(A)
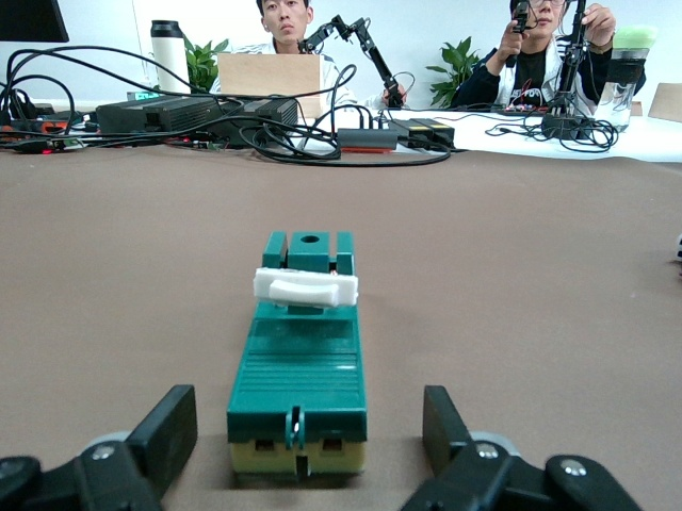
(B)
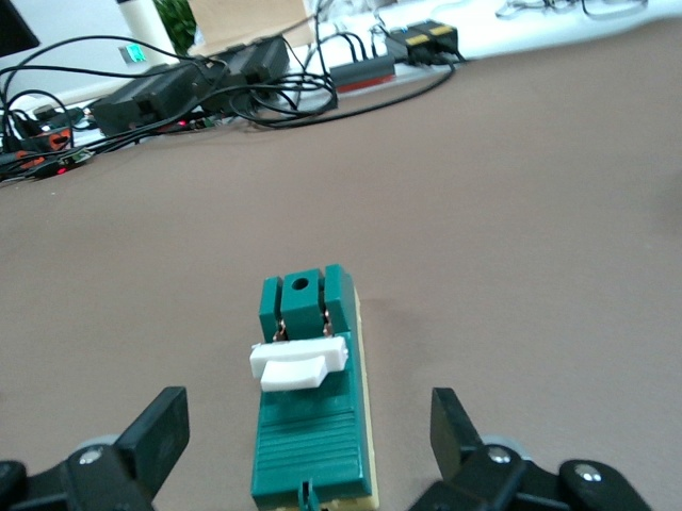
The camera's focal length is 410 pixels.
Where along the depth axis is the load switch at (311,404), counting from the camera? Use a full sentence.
Looking through the camera, the load switch at (311,404) is about 17.3 cm away.
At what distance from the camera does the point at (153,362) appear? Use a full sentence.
The camera sees the point at (153,362) at a depth of 25.7 cm.
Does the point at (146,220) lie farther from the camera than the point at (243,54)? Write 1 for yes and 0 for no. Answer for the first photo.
0
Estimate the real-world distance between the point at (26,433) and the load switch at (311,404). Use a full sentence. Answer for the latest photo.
The real-world distance between the point at (26,433) and the load switch at (311,404) is approximately 18.5 cm.
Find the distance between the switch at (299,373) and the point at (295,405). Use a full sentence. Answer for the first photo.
The point at (295,405) lies at a distance from the switch at (299,373) of about 1.4 cm.
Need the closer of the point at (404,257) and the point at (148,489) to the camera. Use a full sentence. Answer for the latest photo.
Between the point at (404,257) and the point at (148,489), the one closer to the camera is the point at (148,489).
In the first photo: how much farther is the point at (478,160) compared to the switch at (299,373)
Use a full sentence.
Taking the switch at (299,373) as the reference, the point at (478,160) is farther away by 45.3 cm.
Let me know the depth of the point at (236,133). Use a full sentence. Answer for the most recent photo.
The point at (236,133) has a depth from the camera of 55.8 cm.
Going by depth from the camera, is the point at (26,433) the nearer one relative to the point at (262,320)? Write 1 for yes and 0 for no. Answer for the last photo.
0
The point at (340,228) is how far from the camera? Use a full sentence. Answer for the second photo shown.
The point at (340,228) sits 32.4 cm from the camera.
